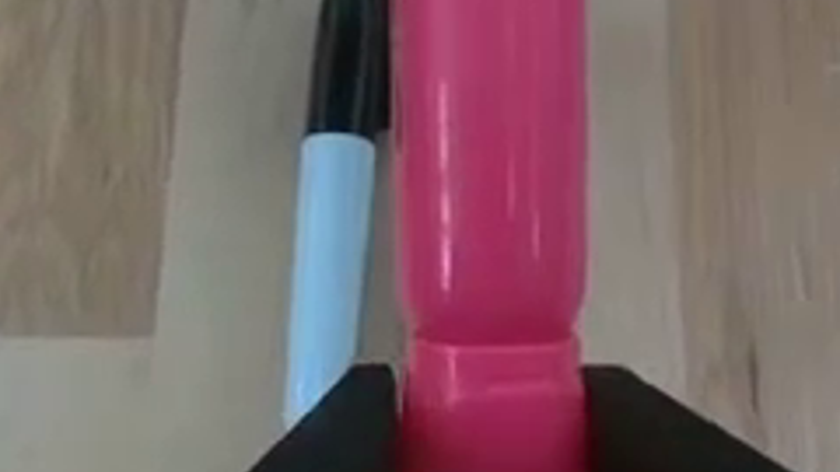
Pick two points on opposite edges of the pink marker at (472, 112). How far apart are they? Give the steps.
Real size: about 1.5 cm
Edge pixels: (396, 114), (581, 111)
Apparent size = sqrt((581 - 396)^2 + (114 - 111)^2) = 185 px
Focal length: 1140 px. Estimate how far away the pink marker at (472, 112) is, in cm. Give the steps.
Depth = focal length * real size / apparent size = 1140 * 1.5 / 185 = 9.2 cm
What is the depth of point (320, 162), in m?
0.18
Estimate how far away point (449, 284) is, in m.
0.09
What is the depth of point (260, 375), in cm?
18.6
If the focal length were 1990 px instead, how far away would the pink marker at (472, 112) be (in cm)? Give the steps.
Depth = focal length * real size / apparent size = 1990 * 1.5 / 185 = 16.1 cm
